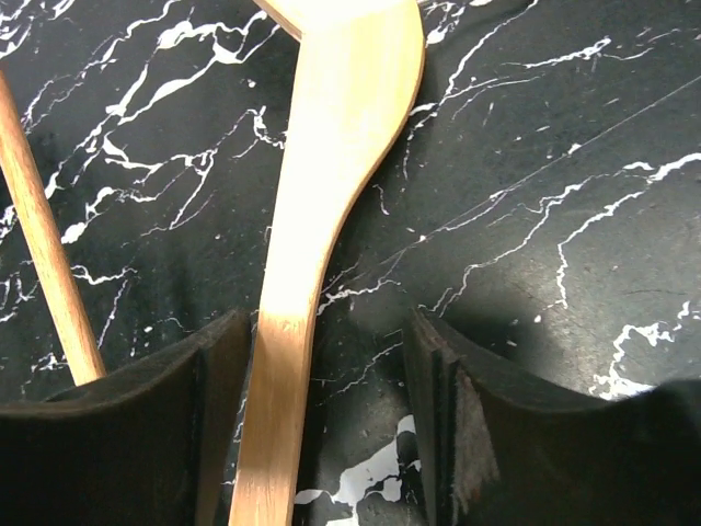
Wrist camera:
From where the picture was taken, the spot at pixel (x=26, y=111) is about 9.5 inches away.
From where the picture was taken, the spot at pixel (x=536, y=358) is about 5.5 inches away.
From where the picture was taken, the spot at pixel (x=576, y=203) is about 5.6 inches away.
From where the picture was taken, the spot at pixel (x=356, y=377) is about 6.2 inches away.
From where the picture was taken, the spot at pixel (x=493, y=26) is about 6.3 inches away.
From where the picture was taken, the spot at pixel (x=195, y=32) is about 8.2 inches away.
